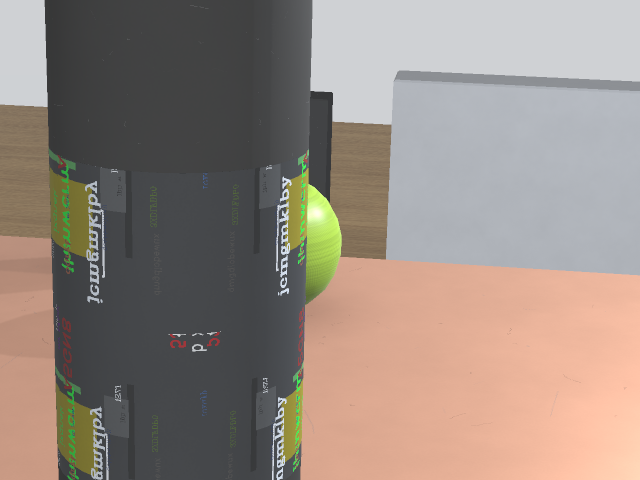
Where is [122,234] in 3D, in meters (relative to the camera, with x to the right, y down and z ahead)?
(-0.062, -0.002, 0.435)

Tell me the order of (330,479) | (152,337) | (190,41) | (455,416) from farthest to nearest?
(455,416), (330,479), (152,337), (190,41)

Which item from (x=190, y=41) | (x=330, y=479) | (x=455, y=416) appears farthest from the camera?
(x=455, y=416)

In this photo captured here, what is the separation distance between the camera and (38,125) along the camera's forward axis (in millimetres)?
5011

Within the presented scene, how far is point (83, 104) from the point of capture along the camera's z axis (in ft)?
1.412

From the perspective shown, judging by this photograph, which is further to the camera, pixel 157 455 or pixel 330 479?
pixel 330 479

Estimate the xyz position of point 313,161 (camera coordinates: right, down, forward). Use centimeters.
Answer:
(-1.8, -22.3, 392.1)

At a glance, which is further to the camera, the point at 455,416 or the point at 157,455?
the point at 455,416

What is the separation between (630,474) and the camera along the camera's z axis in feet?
1.918

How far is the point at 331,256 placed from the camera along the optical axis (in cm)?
74.6

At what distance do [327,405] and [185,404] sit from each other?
8.00 inches

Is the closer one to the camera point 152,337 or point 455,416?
point 152,337

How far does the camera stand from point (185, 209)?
1.414 feet

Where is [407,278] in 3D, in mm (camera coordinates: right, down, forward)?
(53, 23, 833)

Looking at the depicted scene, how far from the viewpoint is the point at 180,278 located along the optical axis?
0.437m

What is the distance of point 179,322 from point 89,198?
49 mm

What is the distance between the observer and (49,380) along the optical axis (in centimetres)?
66.6

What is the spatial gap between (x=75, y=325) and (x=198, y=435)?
5.5 centimetres

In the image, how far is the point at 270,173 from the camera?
17.37 inches

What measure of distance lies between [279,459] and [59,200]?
0.117 metres

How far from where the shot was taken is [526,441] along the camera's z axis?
613 millimetres

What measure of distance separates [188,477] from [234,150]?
11.1cm

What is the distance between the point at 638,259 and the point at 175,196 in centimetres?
235.0
